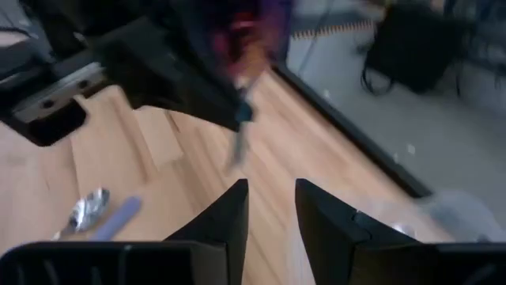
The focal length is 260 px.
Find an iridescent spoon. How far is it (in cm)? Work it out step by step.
Pixel: (90, 207)
Endpoints: (72, 209), (93, 225)
Size in the image = √((93 - 72)² + (225 - 209)²) = 26 px
Actual size ≈ 3.0 cm
Depth = focal length × actual size / size in the image = 260 × 3.0 / 26 = 30.0 cm
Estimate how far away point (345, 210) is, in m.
0.076
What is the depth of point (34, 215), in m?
0.289
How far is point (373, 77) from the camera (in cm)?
222.6
